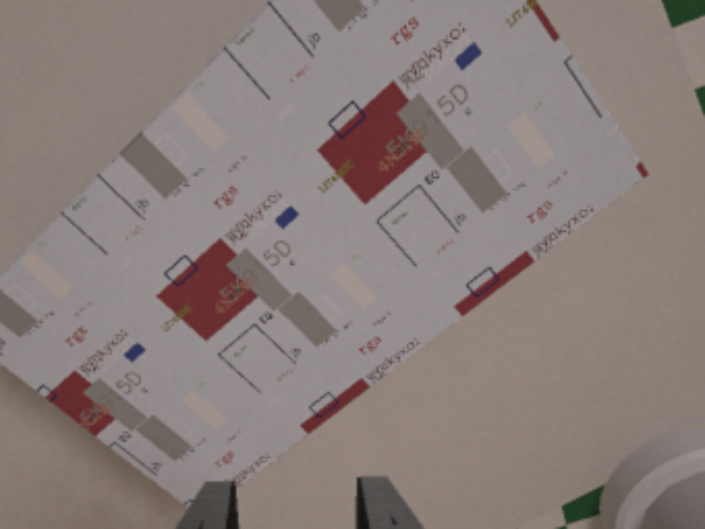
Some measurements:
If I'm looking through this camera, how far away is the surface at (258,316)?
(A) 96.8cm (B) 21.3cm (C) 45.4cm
B
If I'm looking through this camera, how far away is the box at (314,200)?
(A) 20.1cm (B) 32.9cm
A
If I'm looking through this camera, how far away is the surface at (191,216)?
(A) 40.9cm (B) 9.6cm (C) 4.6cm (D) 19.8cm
D
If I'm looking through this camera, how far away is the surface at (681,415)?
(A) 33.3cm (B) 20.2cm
A
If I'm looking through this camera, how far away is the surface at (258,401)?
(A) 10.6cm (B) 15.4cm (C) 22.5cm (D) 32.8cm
C
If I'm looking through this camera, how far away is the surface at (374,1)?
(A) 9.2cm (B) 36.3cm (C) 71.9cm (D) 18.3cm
D
